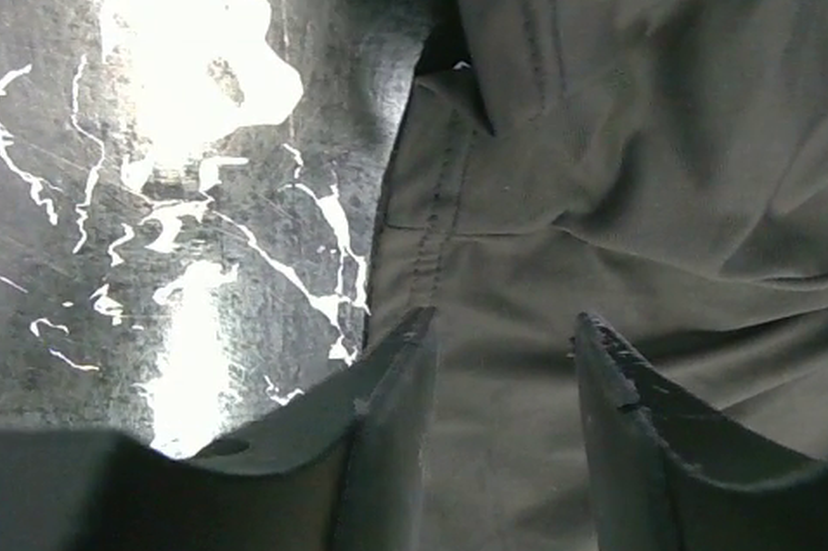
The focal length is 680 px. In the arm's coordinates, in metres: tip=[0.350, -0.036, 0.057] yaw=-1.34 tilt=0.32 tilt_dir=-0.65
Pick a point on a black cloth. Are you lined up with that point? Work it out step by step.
Black cloth: pixel (731, 149)
Where the gripper would land: (469, 206)
Error right in the picture ≈ 0.072 m
Error up in the picture ≈ 0.012 m
Picture right, in the arm's axes = (cos(yaw), sin(yaw)) = (cos(-1.34), sin(-1.34)) = (0.229, -0.973)
Picture up, in the arm's axes = (-sin(yaw), cos(yaw)) = (0.973, 0.229)
Move = error right · picture right + error up · picture up = 0.072 · (0.229, -0.973) + 0.012 · (0.973, 0.229) = (0.028, -0.067) m
Goal = tip + move = (0.350, -0.036) + (0.028, -0.067) = (0.378, -0.103) m
Length of the move = √(0.028² + (-0.067)²) = 0.073 m
Lined up (within 0.02 m)? 0.073 ≥ 0.02, so no
